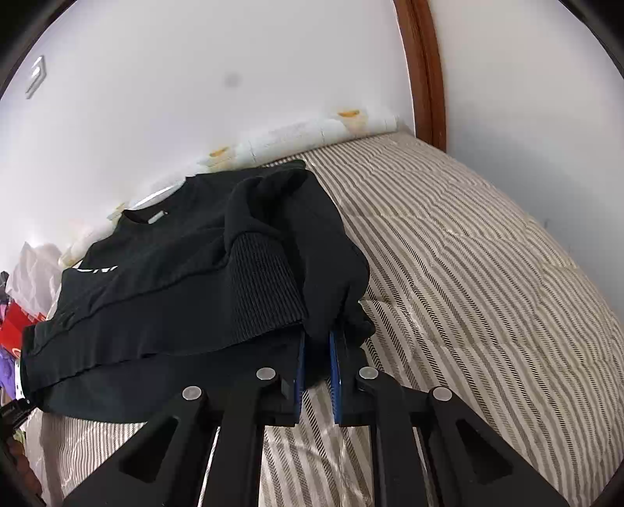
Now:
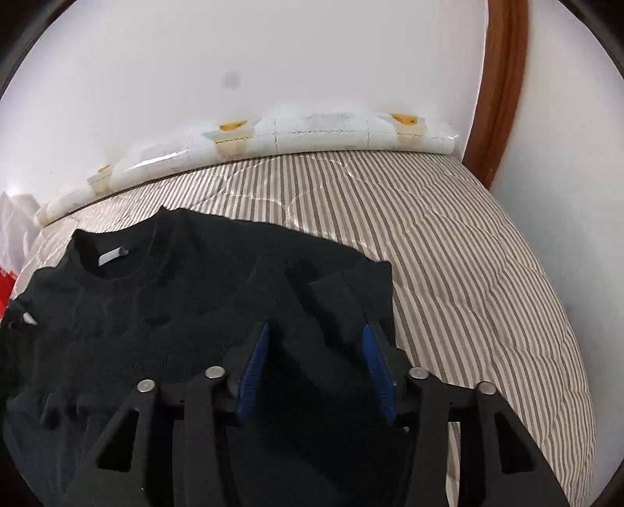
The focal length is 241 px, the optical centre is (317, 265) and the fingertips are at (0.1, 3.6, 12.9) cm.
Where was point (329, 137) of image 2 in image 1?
[293, 142]
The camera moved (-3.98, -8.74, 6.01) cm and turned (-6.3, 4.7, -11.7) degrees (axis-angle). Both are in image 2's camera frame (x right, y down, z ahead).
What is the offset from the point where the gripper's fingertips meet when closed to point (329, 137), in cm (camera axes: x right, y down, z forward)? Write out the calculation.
In image 1: (293, 142)
Lens distortion: too large to triangulate
Depth ≈ 27.7 cm
Right of the camera ≈ 1.5 cm
Down from the camera ≈ -16.4 cm
Offset = (right, down, depth) - fingertips = (1.5, -16.4, 27.7) - (0.1, 3.6, 12.9) = (1.4, -20.0, 14.8) cm
Would closing now pinch that exact spot? no
